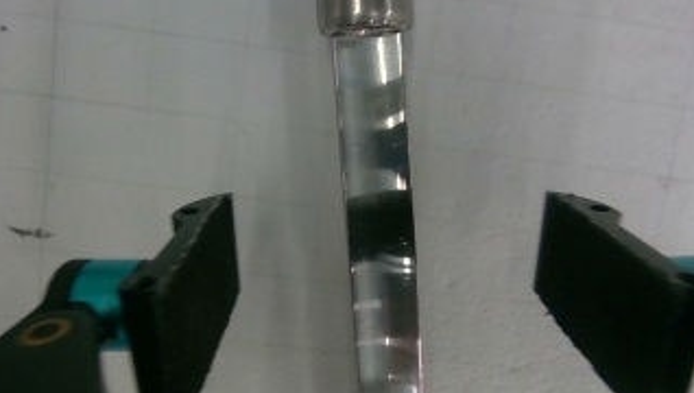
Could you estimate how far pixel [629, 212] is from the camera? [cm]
I'd say 13.0 cm.

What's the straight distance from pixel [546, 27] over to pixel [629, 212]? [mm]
Around 55 mm, point to point.

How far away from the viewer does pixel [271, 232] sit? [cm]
12.4 cm, roughly.

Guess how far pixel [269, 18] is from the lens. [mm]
The camera is 119 mm from pixel [269, 18].

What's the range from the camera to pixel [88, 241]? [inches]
Looks like 4.8 in.

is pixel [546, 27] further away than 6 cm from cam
yes

